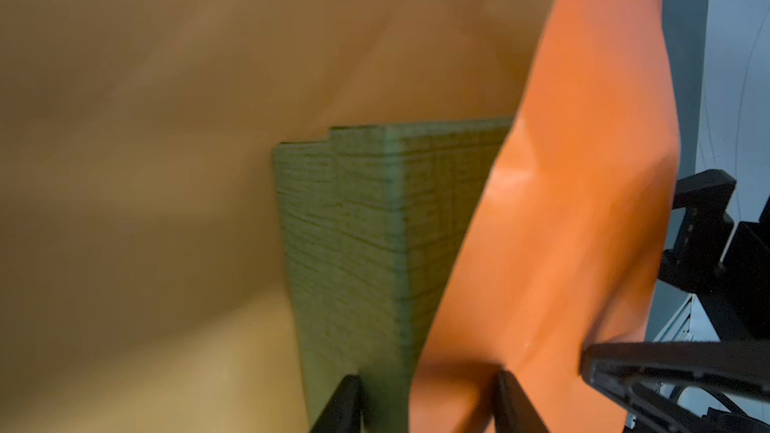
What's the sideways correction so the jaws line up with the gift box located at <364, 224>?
Left: 0.5 in
